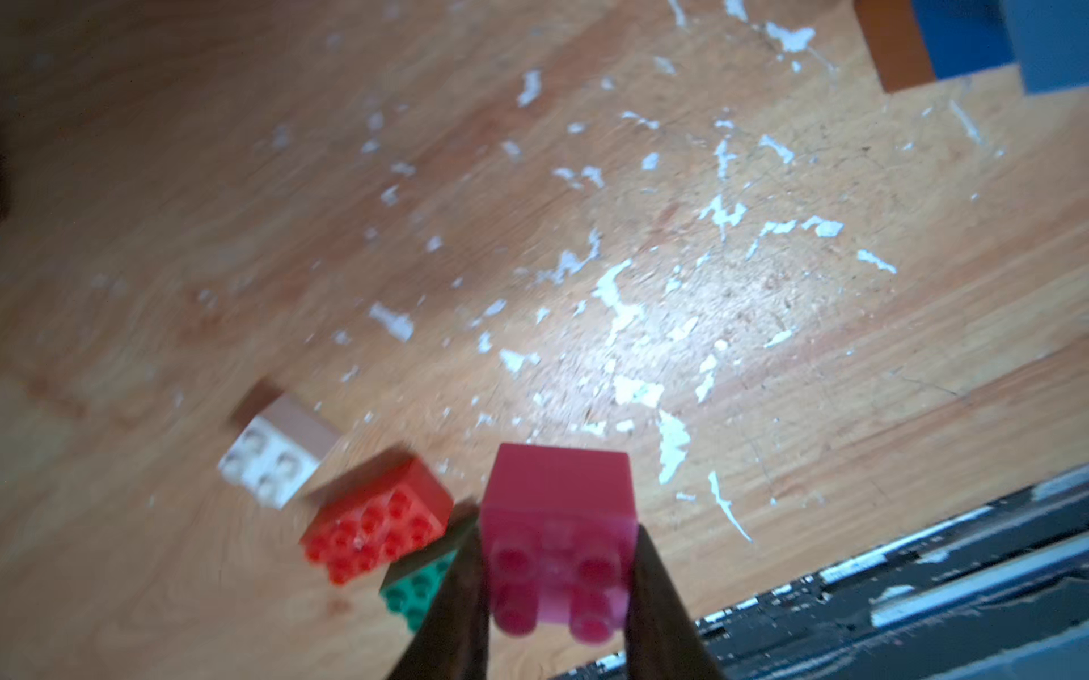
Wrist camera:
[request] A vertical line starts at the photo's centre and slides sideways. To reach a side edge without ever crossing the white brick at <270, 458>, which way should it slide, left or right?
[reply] right
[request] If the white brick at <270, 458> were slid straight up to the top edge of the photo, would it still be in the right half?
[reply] no
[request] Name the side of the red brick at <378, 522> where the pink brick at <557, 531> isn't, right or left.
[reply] left
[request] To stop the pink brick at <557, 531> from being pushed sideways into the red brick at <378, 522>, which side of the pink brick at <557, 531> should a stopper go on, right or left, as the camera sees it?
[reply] left
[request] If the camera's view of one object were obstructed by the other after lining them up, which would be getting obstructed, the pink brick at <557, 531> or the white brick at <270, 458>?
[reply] the white brick
